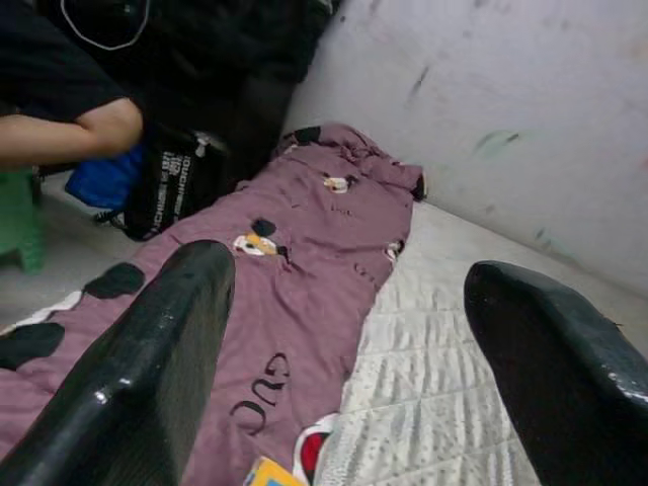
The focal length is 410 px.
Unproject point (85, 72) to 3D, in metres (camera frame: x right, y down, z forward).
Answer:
(-0.496, -0.356, 0.855)

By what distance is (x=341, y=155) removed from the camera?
1339mm

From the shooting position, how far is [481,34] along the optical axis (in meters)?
1.218

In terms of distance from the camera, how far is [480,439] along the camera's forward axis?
0.602m

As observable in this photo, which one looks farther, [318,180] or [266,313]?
[318,180]

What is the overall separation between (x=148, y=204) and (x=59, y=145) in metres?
0.471

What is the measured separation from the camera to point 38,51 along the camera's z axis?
80.6cm

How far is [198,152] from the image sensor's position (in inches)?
48.47

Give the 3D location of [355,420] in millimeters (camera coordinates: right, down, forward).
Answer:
(43, 242, 563)

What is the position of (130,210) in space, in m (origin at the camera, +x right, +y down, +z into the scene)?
(-0.628, -0.108, 1.331)

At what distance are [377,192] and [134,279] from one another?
0.780 metres

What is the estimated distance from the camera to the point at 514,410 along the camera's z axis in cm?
8.0

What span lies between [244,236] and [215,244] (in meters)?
0.746

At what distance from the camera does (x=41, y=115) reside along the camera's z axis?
0.834 metres

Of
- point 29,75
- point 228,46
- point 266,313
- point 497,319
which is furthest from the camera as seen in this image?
point 228,46

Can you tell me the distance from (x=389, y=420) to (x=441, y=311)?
1.124 ft

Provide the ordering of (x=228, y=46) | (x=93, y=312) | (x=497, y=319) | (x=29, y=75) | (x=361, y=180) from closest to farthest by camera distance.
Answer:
(x=497, y=319), (x=93, y=312), (x=29, y=75), (x=228, y=46), (x=361, y=180)

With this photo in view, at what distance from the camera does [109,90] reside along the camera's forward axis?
0.880 m

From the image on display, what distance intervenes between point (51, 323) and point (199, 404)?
528mm

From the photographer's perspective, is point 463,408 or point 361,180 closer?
point 463,408

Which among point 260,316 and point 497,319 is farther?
point 260,316

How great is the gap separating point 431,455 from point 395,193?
845mm

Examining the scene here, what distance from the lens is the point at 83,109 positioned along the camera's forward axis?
0.850 meters
